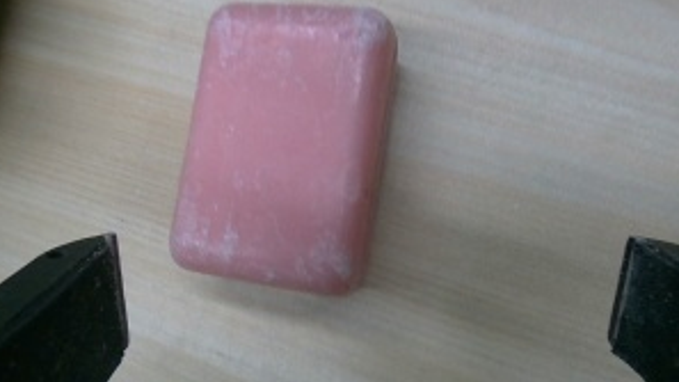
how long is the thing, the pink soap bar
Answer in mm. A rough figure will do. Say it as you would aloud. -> Seventy-six millimetres
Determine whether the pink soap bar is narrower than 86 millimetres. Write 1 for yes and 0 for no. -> 1
